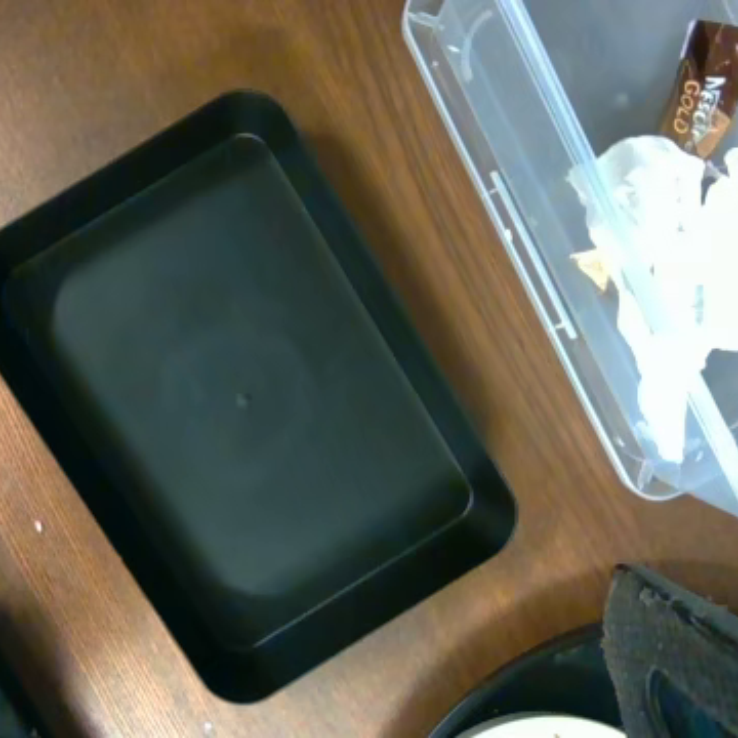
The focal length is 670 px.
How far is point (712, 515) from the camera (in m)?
0.394
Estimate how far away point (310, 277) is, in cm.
36.6
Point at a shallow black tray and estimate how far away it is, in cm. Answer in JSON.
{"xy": [177, 304], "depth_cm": 36.2}
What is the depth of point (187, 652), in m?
0.350
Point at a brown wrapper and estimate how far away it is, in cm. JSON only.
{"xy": [720, 50], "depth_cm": 35.5}
